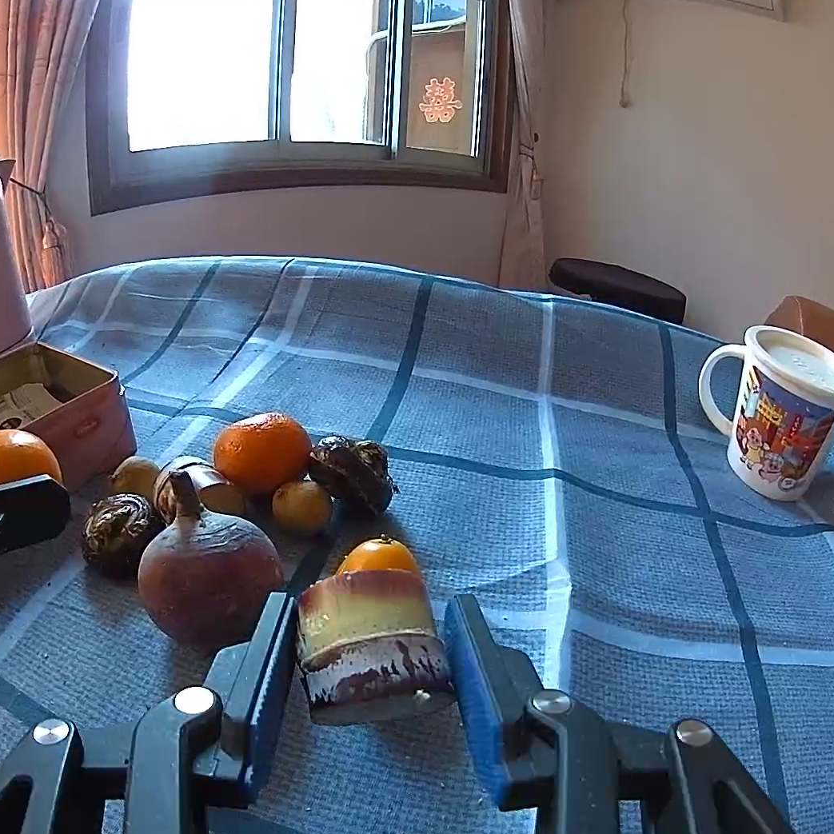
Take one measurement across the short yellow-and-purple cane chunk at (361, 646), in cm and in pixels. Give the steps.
Physical span ≈ 3.0 cm
Edge pixels: (298, 657), (436, 634)
Span in pixels = √((436 − 298)² + (657 − 634)²) = 140 px
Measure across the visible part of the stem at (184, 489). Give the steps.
Physical span ≈ 1.7 cm
Edge pixels: (180, 469), (190, 518)
Span in pixels = √((190 − 180)² + (518 − 469)²) = 50 px
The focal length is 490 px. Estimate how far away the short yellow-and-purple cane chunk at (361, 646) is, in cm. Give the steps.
Distance from the camera = focal length × physical span ÷ span in pixels = 490 × 3.0 ÷ 140 = 10.5 cm
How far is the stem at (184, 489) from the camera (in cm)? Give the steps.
Distance from the camera = focal length × physical span ÷ span in pixels = 490 × 1.7 ÷ 50 = 16.7 cm
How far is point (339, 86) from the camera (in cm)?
129.9
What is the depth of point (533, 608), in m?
0.185
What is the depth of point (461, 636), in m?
0.101
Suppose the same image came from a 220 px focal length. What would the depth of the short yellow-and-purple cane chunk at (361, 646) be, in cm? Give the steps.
Distance from the camera = focal length × physical span ÷ span in pixels = 220 × 3.0 ÷ 140 = 4.7 cm
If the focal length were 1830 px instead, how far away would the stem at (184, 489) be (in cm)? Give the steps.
Distance from the camera = focal length × physical span ÷ span in pixels = 1830 × 1.7 ÷ 50 = 62.2 cm
